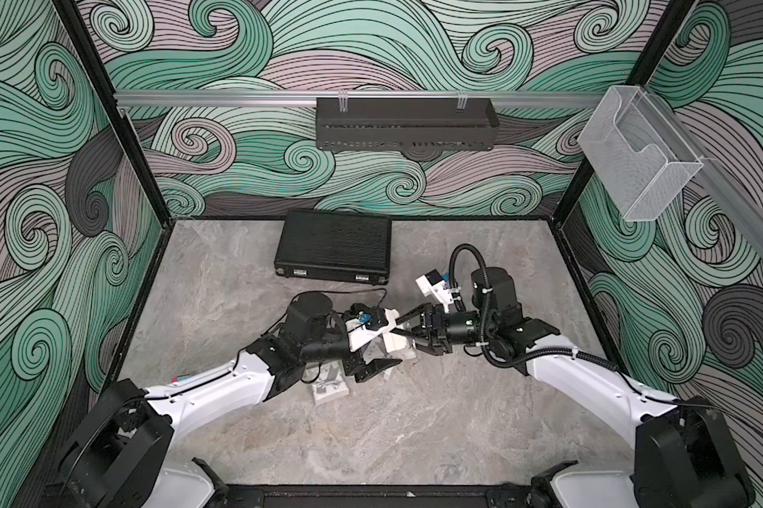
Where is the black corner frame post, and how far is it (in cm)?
(161, 214), 123.7 cm
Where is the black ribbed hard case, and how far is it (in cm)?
(368, 237), 115.0 cm
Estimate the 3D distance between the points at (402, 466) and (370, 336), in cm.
31.5
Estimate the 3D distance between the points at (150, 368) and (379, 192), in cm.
75.3
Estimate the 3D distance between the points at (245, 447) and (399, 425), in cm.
31.3
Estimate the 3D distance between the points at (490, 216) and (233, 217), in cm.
79.6
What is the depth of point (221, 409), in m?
0.53
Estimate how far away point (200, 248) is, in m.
1.17
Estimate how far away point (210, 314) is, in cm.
103.0
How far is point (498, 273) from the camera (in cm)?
67.9
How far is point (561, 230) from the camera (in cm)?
127.3
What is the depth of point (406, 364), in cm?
94.0
